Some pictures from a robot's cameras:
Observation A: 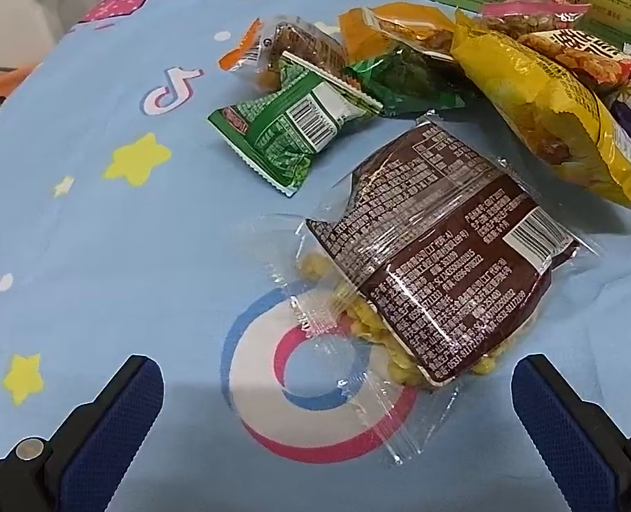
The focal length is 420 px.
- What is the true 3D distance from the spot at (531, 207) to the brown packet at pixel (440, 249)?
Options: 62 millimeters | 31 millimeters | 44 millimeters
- 44 millimeters
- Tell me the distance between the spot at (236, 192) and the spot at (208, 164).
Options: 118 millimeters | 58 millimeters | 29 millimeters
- 29 millimeters
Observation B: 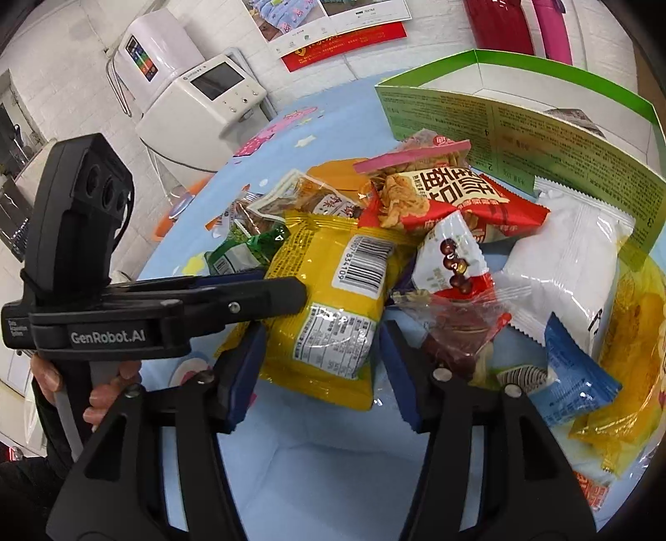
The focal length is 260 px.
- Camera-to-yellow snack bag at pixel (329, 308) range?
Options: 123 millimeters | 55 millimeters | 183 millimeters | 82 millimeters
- 123 millimeters
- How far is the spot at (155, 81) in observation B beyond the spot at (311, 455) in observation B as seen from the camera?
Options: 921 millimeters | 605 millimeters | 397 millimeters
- 397 millimeters
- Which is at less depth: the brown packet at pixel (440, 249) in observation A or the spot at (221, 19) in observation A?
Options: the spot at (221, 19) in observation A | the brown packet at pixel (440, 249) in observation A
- the brown packet at pixel (440, 249) in observation A
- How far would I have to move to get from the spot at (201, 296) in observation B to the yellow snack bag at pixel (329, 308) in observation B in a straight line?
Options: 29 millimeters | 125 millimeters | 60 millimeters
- 60 millimeters
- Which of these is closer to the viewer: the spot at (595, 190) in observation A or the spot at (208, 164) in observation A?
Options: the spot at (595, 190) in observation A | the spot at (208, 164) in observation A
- the spot at (595, 190) in observation A
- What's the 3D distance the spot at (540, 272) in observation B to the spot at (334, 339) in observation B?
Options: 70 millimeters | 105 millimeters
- 105 millimeters
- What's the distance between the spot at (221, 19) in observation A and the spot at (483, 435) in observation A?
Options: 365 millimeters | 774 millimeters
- 365 millimeters
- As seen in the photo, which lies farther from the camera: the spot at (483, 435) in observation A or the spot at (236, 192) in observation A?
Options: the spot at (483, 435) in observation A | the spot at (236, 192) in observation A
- the spot at (236, 192) in observation A
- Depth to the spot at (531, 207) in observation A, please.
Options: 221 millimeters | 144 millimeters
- 144 millimeters
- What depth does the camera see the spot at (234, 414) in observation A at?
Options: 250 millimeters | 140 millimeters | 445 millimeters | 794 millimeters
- 140 millimeters
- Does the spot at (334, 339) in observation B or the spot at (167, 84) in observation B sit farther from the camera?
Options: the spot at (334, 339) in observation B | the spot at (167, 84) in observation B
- the spot at (167, 84) in observation B
